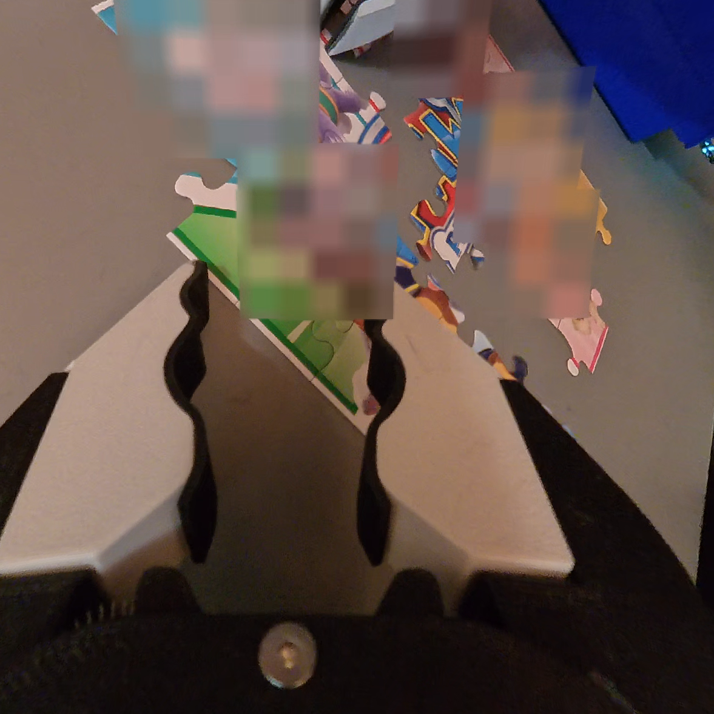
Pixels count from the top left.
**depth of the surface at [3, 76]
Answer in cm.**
About 11.9 cm.

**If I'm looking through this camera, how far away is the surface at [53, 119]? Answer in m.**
I'd estimate 0.125 m.

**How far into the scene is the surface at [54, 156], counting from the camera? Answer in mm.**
Around 124 mm.

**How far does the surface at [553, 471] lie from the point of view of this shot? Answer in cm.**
Approximately 8.1 cm.

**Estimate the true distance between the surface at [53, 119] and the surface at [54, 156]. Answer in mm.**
~12 mm

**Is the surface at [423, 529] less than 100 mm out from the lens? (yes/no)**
yes

